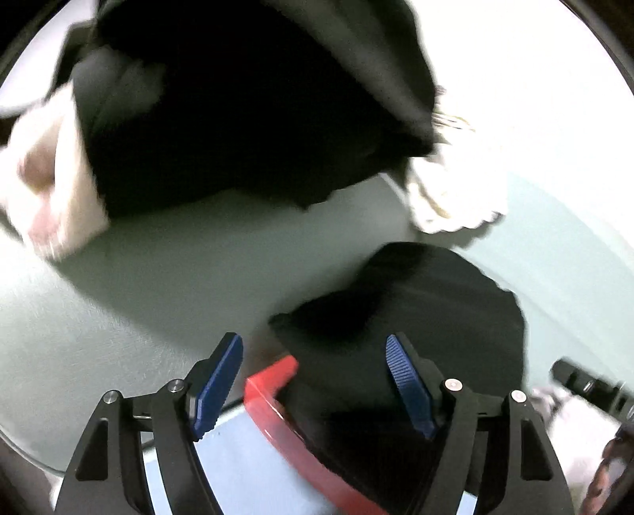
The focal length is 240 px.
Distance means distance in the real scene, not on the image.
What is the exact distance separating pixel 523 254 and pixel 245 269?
394mm

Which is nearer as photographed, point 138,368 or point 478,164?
point 138,368

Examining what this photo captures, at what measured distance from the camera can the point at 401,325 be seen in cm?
17.2

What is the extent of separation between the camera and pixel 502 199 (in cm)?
28.3

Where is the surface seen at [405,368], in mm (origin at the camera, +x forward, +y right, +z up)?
(89, 37, -40)

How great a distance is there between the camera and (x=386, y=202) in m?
0.336

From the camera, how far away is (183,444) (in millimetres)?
45

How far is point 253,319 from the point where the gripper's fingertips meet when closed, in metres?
0.101

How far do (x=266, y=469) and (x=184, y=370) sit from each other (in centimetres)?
13.6

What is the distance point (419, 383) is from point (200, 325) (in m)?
0.163

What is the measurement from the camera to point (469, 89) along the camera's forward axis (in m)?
0.289

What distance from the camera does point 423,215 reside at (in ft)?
1.132

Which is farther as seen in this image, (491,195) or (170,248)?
(491,195)

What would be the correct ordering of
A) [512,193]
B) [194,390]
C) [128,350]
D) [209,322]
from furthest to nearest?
[512,193] > [209,322] > [128,350] > [194,390]

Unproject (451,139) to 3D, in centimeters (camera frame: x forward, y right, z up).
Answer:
(28.8, 20.6, 19.5)

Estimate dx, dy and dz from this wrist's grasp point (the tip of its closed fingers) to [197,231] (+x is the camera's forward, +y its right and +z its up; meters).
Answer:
(0.029, -0.081, 0.062)

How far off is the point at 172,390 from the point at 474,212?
392 millimetres

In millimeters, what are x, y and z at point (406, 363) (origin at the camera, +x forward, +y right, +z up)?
(90, 38, -38)

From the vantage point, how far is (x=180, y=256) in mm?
154

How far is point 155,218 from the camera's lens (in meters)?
0.135

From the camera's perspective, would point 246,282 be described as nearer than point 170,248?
No

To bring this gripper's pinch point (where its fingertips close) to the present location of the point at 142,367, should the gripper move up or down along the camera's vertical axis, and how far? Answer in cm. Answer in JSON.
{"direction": "down", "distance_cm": 4.1}

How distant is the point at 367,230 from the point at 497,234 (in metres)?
0.222

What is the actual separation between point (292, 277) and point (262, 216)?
70 millimetres

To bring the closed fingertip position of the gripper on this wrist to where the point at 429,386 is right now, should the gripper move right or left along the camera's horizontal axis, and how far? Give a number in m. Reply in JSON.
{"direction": "right", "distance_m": 0.041}

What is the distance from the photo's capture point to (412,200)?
0.355m

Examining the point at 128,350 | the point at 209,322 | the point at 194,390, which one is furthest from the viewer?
the point at 209,322
